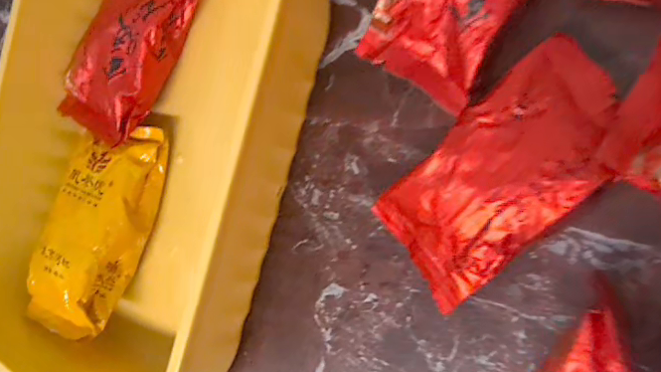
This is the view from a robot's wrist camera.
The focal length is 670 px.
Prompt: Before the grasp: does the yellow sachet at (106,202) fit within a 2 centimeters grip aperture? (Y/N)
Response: N

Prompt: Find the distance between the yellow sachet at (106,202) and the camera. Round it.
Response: It's about 35 centimeters away.

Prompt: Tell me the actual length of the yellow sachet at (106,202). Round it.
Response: 11 centimeters or so.

